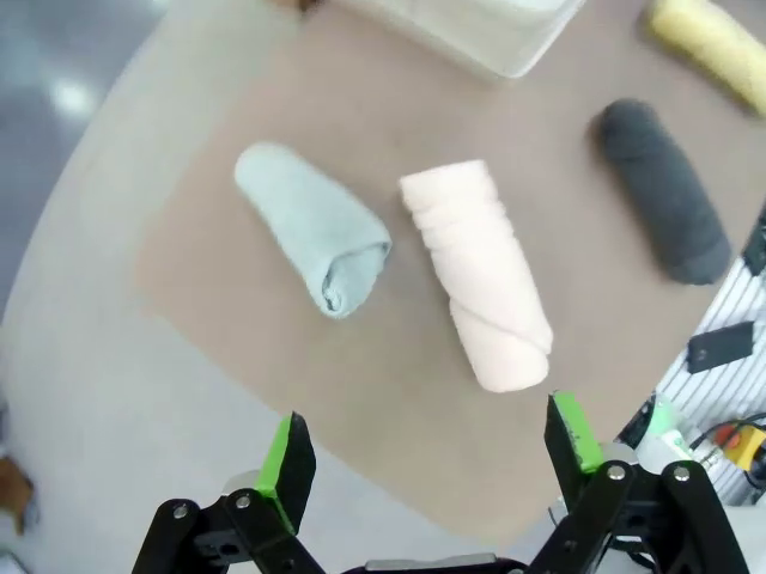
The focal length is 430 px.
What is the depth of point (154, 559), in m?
0.075
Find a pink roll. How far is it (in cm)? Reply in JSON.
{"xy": [459, 212], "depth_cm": 36.8}
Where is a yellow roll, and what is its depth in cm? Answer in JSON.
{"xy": [695, 26], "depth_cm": 32.7}
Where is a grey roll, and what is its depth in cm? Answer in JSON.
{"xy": [692, 248], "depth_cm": 35.5}
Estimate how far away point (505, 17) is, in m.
0.306
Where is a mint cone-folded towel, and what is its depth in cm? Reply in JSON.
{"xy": [333, 239], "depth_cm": 28.3}
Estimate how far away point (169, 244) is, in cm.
46.6
